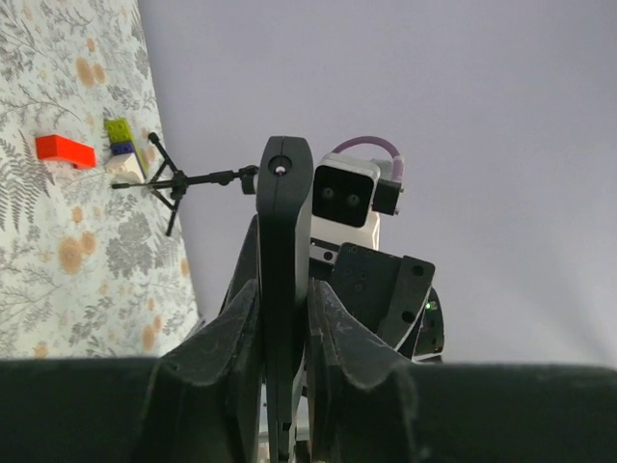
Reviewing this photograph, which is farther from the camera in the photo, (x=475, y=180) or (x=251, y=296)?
(x=475, y=180)

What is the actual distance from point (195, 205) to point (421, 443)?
0.874 metres

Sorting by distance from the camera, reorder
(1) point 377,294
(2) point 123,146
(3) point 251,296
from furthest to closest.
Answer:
1. (2) point 123,146
2. (1) point 377,294
3. (3) point 251,296

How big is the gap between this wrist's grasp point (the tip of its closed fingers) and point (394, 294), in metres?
0.111

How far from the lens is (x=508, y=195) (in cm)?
83.4

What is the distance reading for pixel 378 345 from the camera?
0.085 m

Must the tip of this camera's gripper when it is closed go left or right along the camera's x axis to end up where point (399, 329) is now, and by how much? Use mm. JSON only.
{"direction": "right", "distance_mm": 56}

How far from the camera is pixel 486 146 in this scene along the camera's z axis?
0.818 metres

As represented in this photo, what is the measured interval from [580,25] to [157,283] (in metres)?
0.890

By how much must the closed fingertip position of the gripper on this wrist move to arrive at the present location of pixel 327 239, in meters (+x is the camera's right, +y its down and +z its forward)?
(0.020, -0.014, 0.148)

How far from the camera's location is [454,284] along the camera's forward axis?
878mm

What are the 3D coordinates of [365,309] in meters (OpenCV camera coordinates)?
(0.035, 0.048, 0.255)

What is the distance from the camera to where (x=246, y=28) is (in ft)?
2.623

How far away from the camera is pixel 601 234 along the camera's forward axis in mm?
838

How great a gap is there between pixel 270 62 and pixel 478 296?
64.2 cm

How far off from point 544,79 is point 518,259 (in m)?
0.351

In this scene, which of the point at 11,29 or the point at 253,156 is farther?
the point at 253,156

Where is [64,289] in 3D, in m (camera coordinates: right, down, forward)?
(-0.282, 0.067, 0.465)

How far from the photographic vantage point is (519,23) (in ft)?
2.528

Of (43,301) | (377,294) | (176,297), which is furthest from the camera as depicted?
(176,297)

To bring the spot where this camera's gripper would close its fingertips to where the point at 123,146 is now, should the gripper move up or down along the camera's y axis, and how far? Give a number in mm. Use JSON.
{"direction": "up", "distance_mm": 148}

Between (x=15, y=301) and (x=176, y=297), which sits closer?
(x=15, y=301)

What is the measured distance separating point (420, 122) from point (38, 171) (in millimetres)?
653

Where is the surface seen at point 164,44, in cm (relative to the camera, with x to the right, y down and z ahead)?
(-28.6, -36.9, 81.1)

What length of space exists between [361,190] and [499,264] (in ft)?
2.278

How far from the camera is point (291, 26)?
79.5 cm

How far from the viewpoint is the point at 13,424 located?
30 millimetres
